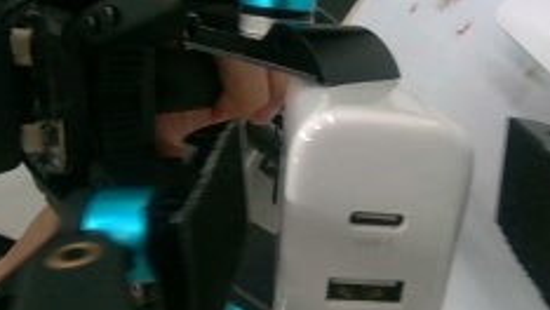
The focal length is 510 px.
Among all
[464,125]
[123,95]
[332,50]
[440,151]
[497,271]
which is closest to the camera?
[440,151]

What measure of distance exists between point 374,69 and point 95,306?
0.209ft

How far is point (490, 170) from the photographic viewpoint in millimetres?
255

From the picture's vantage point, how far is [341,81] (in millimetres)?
89

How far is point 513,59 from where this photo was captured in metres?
0.282

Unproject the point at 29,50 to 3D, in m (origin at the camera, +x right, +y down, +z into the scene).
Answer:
(-0.068, -0.029, 0.154)

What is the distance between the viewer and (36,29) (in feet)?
0.489

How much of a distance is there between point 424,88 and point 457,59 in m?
0.031

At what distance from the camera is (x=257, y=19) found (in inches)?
3.82

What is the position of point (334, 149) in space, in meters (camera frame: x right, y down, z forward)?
(0.009, -0.001, 0.071)

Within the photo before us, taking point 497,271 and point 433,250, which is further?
point 497,271

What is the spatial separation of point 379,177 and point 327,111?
1.2 centimetres

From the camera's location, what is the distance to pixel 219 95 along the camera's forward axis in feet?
0.634

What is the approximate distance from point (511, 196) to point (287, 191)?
0.055 m

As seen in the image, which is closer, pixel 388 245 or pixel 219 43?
pixel 388 245

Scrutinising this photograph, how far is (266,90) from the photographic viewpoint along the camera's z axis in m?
0.191

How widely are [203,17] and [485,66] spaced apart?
9.62 inches

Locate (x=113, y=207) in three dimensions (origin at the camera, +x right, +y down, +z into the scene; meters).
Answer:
(-0.026, 0.009, 0.085)

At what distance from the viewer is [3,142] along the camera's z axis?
6.19 inches

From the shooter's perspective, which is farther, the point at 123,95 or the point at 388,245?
the point at 123,95

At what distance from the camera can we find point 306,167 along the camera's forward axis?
0.238 ft

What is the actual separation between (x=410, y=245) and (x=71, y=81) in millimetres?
114

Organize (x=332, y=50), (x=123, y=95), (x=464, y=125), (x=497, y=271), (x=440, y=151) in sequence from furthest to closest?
(x=464, y=125) → (x=497, y=271) → (x=123, y=95) → (x=332, y=50) → (x=440, y=151)
